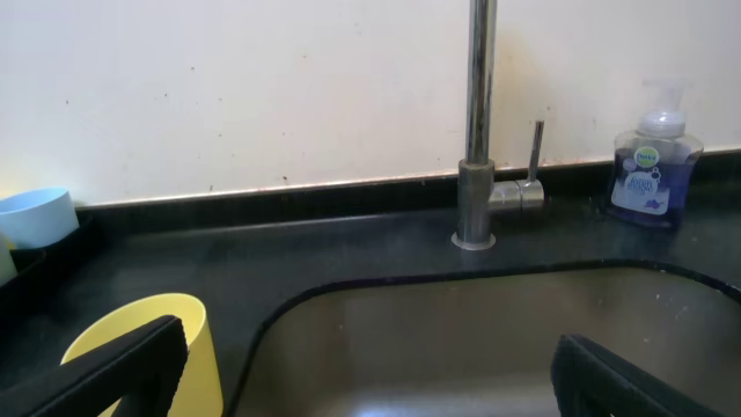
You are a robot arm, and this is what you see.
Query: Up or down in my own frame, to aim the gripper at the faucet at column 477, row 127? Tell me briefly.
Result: Go down.
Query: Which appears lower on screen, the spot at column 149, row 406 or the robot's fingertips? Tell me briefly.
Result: The spot at column 149, row 406 is lower in the 2D image.
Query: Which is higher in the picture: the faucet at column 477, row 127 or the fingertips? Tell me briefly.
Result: The faucet at column 477, row 127 is higher in the picture.
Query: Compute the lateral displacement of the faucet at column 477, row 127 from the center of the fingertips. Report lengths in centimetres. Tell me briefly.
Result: Probably 10.1 centimetres right.
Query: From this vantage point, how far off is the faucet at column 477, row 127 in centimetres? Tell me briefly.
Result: Somewhere near 37.2 centimetres.
